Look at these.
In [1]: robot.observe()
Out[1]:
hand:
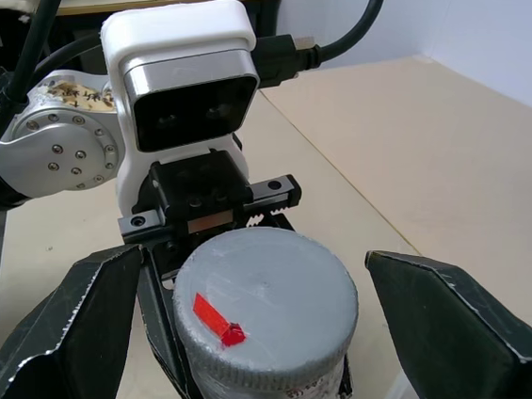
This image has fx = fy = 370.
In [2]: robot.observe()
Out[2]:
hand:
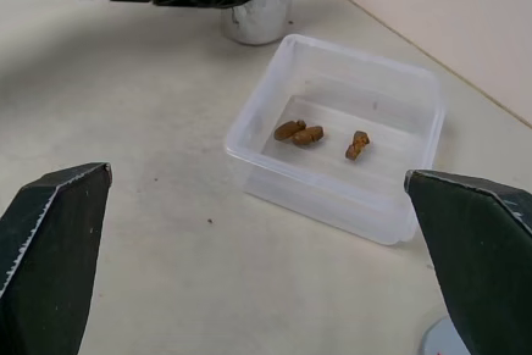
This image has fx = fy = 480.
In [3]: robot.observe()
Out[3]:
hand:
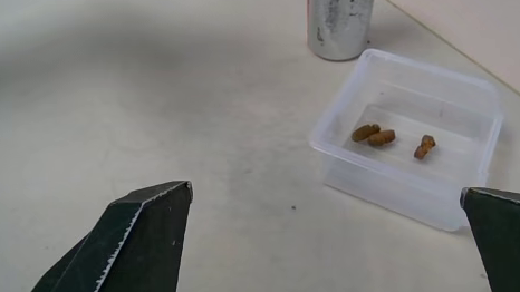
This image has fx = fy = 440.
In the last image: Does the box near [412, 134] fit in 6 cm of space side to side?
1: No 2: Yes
1
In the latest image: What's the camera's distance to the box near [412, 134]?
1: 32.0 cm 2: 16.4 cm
1
